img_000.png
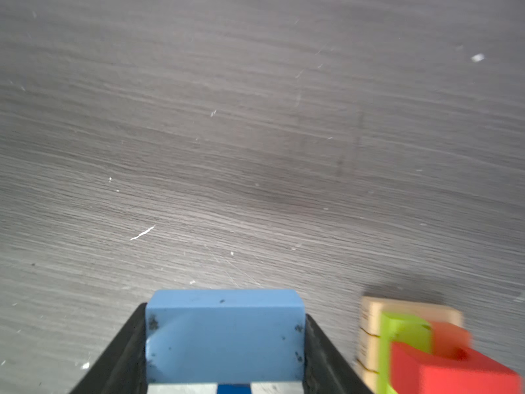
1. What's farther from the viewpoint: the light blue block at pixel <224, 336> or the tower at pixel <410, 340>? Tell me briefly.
The tower.
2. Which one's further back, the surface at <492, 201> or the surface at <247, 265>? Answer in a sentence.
The surface at <492, 201> is farther.
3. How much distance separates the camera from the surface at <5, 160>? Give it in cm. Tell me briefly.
Approximately 17.9 cm.
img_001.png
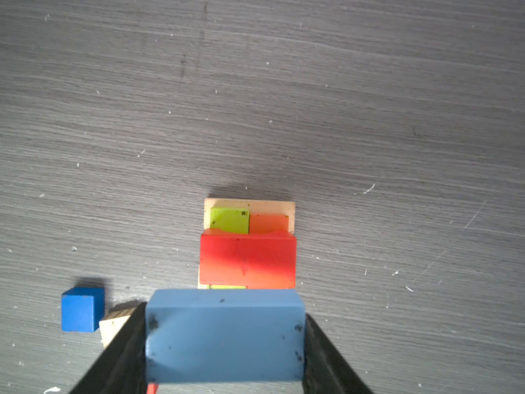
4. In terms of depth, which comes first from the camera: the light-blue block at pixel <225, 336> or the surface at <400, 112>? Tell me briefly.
Should be the light-blue block at pixel <225, 336>.
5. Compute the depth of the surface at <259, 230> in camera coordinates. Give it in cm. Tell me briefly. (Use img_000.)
Looks like 20.1 cm.
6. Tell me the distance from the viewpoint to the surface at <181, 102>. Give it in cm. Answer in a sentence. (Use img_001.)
I'd estimate 18.5 cm.
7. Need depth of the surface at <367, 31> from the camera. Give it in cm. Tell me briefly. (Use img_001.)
19.7 cm from the camera.
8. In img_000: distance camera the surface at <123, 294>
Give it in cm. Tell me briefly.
Close to 18.2 cm.
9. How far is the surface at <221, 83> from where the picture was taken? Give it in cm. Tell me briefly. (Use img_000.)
20.8 cm or so.
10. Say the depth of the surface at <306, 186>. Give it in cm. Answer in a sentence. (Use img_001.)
The camera is 19.7 cm from the surface at <306, 186>.
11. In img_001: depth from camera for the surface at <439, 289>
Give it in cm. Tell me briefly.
Roughly 21.0 cm.
